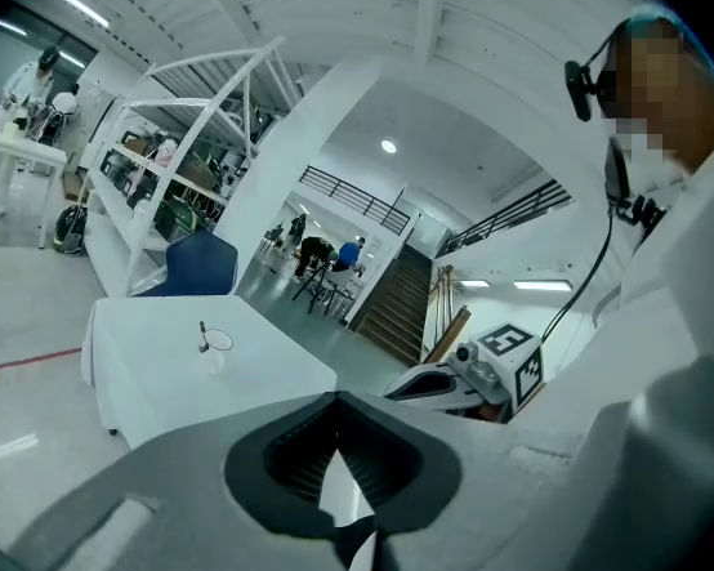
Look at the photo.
how far the spot at 267,344 from the spot at 205,366
Use inches. Format: JSON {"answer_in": 11.9}
What's the z-distance of the spot at 257,154 from the camera (inches)? Format: JSON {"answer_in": 44.0}
Can you see a blue chair? Format: JSON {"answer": true}
